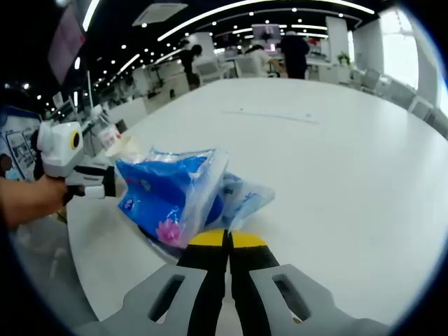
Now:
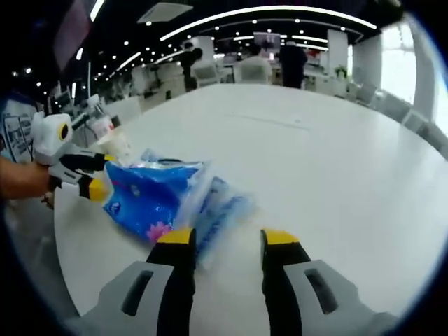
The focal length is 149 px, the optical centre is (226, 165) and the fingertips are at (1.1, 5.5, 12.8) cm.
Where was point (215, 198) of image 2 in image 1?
[231, 198]
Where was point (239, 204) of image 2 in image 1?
[253, 202]
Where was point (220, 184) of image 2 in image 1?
[234, 181]
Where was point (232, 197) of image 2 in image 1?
[247, 195]
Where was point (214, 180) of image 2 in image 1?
[227, 177]
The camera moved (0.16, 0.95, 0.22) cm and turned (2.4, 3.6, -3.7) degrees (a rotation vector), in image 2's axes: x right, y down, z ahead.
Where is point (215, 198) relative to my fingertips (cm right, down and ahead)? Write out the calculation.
Same point in image 1: (231, 198)
Lens distortion: small
Corrected for the turn = (231, 198) rotated by (-2.4, -3.6, 3.7) degrees = (219, 205)
Parallax in y = 205 − 198 = 7 px, too small to triangulate
Depth by eye ≈ 18.4 cm
Right of the camera = (x − centre x) × depth / focal length = (215 − 226) × 18.4 / 149 = -1.4 cm
Down from the camera = (y − centre y) × depth / focal length = (198 − 165) × 18.4 / 149 = 4.1 cm
From the fingertips = (right, down, depth) − fingertips = (-1.4, 4.1, 18.4) − (1.1, 5.5, 12.8) = (-2.5, -1.4, 5.6) cm
Would closing now pinch that exact spot? no
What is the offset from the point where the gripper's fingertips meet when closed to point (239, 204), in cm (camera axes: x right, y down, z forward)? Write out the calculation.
Same point in image 1: (253, 202)
Lens distortion: small
Corrected for the turn = (253, 202) rotated by (-2.4, -3.6, 3.7) degrees = (241, 210)
Parallax in y = 210 − 204 = 6 px, too small to triangulate
Depth by eye ≈ 16.2 cm
Right of the camera = (x − centre x) × depth / focal length = (239 − 226) × 16.2 / 149 = 1.4 cm
Down from the camera = (y − centre y) × depth / focal length = (204 − 165) × 16.2 / 149 = 4.2 cm
From the fingertips = (right, down, depth) − fingertips = (1.4, 4.2, 16.2) − (1.1, 5.5, 12.8) = (0.3, -1.3, 3.4) cm
Would closing now pinch that exact spot? no
